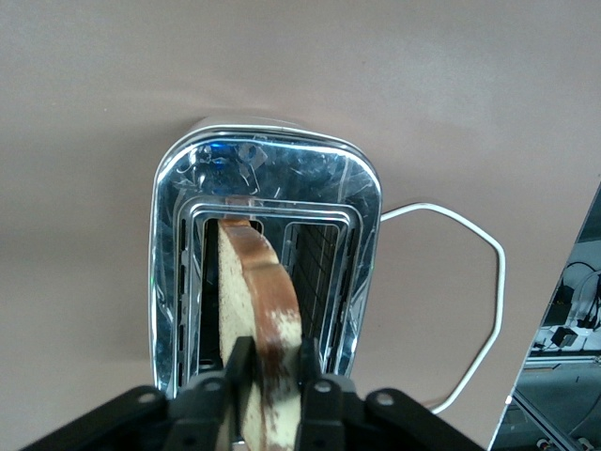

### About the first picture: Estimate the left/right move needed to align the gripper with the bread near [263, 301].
0.6 cm to the left.

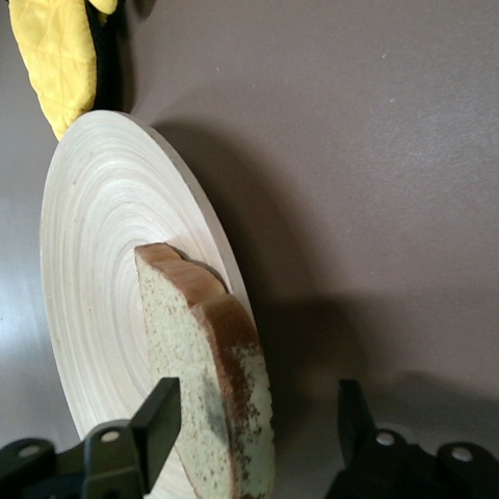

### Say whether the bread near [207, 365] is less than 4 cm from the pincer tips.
Yes.

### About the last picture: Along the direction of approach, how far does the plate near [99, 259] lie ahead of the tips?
About 17.3 cm.

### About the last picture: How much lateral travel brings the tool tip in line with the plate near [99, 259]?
14.3 cm to the left.

